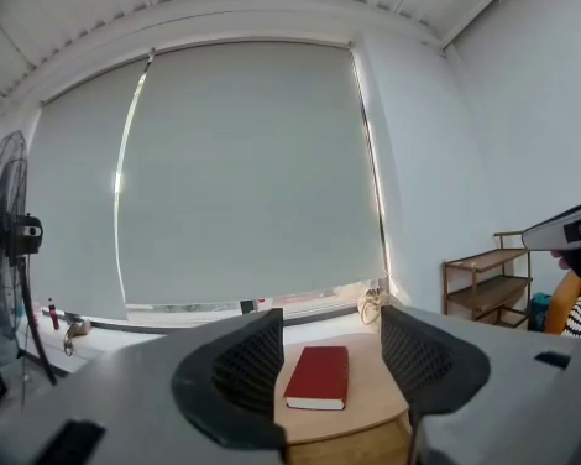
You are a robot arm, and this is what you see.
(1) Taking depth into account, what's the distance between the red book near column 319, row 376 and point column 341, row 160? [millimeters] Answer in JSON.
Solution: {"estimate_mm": 1156}
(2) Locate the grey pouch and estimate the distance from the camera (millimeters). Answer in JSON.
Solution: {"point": null, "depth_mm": null}
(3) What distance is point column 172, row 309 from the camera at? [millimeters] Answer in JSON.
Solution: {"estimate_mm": 1216}
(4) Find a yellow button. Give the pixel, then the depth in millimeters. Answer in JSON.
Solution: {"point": null, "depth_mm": null}
